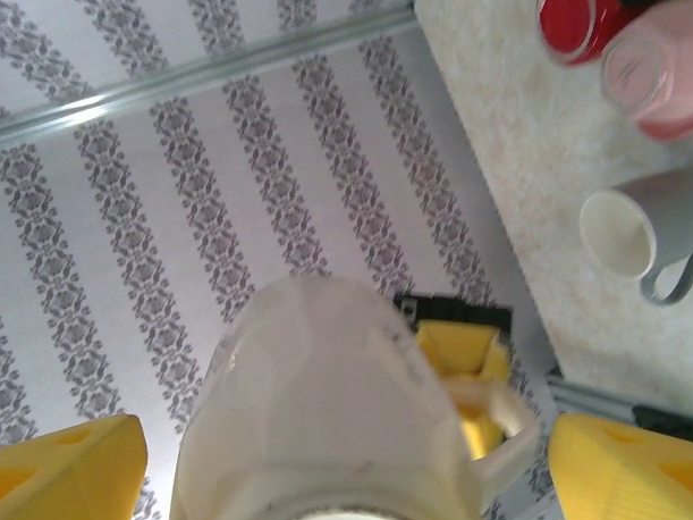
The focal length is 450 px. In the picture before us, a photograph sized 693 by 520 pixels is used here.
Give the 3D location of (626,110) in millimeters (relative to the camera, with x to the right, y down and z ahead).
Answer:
(198, -105, 315)

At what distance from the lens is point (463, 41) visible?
691 millimetres

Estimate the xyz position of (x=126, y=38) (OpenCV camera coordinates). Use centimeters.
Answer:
(-33.4, -33.6, 67.5)

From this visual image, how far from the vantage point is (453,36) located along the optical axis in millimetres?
716

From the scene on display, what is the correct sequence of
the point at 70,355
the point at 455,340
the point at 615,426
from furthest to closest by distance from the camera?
1. the point at 70,355
2. the point at 455,340
3. the point at 615,426

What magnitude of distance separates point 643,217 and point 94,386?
2.604 ft

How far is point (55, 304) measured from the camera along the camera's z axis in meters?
0.738

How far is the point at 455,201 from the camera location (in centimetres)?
83.9

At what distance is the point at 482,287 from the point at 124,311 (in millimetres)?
634

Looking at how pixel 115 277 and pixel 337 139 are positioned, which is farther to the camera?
pixel 337 139

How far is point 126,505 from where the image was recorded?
86mm

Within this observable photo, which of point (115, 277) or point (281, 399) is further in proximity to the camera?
point (115, 277)

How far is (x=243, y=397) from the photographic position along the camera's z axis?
0.095m

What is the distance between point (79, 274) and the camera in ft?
2.456

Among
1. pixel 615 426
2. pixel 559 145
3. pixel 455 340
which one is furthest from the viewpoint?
pixel 559 145

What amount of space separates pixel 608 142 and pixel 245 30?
59.2 cm

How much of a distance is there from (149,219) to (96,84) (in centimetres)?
23.9

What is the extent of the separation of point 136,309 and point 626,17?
0.753 m

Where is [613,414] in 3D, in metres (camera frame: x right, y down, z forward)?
(0.390, 0.227, 0.645)

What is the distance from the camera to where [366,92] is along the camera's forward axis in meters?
0.846

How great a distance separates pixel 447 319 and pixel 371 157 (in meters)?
0.625

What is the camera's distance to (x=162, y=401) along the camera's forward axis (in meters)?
0.740

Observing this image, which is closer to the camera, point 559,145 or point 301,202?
point 559,145
